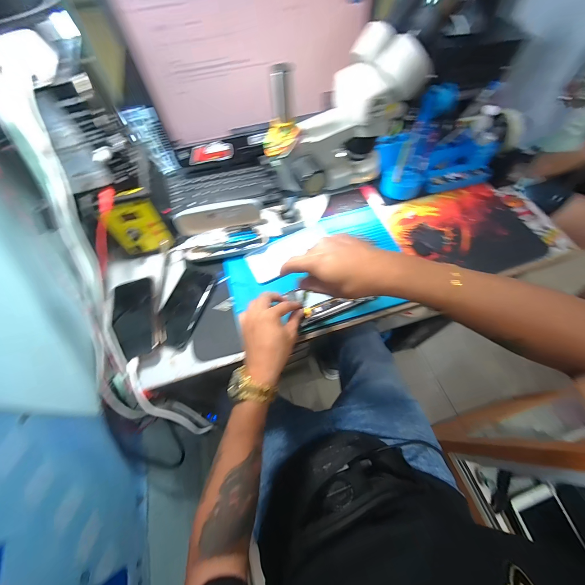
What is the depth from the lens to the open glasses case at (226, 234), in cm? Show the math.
Edge pixels: (174, 224), (261, 208)
Physical span across the line of sight ≈ 17.2 cm
Apparent span = √((261 − 174)² + (224 − 208)²) = 88 px
Focal length ≈ 260 px
Depth = focal length × physical span ÷ apparent span = 260 × 17.2 ÷ 88 = 50.8 cm
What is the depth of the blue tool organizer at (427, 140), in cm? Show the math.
Edge pixels: (376, 142), (500, 142)
Physical span across the line of sight ≈ 25.8 cm
Apparent span = 500 − 376 = 124 px
Depth = focal length × physical span ÷ apparent span = 260 × 25.8 ÷ 124 = 54.1 cm
